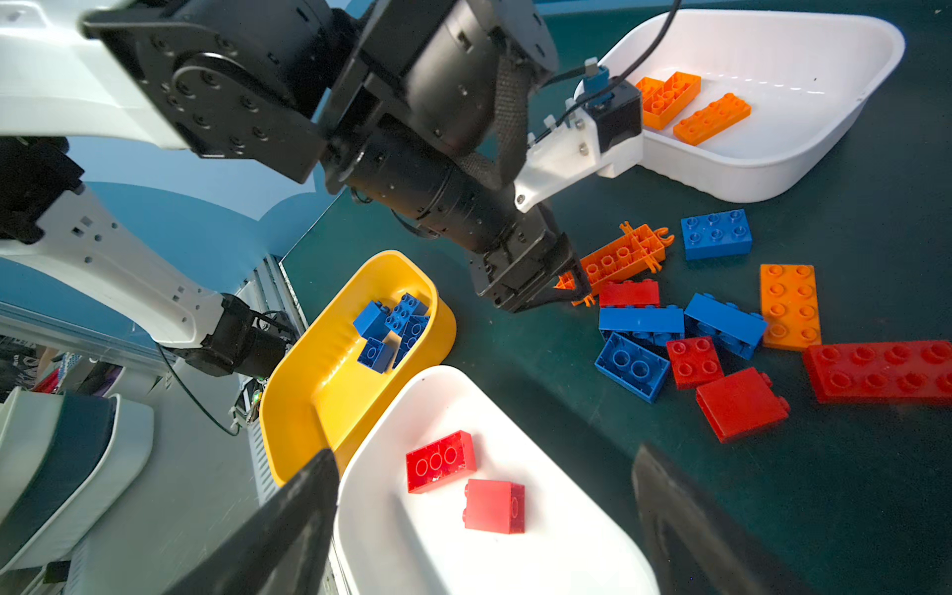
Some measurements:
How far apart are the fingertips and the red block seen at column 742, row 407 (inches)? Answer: Close to 8.6 in.
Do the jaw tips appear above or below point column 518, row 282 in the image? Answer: In the image, the jaw tips are below point column 518, row 282.
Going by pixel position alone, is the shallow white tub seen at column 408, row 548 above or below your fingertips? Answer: The shallow white tub seen at column 408, row 548 appears below the fingertips in the shot.
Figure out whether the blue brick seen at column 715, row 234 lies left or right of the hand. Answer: Easy: right.
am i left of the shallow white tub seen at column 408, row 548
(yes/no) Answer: no
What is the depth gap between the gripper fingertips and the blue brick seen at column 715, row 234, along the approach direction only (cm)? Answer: Looks like 21.1 cm.
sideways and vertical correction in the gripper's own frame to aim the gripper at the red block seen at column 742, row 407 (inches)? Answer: It's 6.9 in to the right and 3.4 in down.
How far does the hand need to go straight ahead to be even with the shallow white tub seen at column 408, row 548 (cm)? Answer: The shallow white tub seen at column 408, row 548: 10.2 cm.
